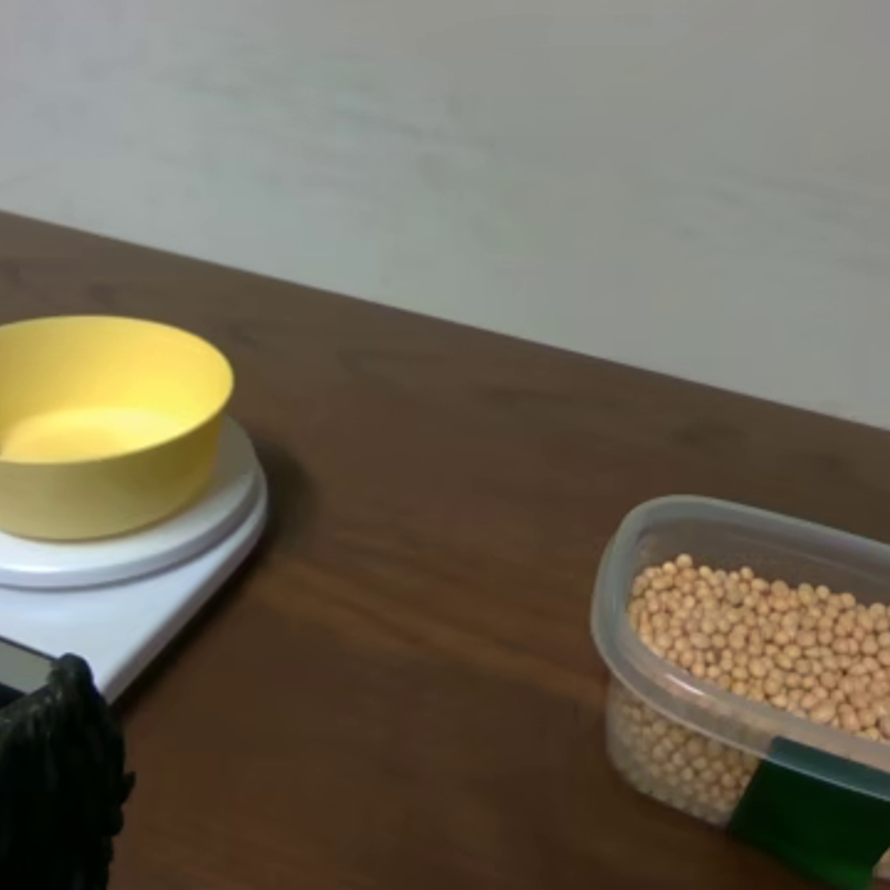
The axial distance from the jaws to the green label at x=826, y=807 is 98 millimeters.
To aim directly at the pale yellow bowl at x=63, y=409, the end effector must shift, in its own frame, down.
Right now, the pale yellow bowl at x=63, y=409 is 333 millimeters from the gripper tips.
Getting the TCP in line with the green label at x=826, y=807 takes 100 millimeters to the right and 125 millimeters down.
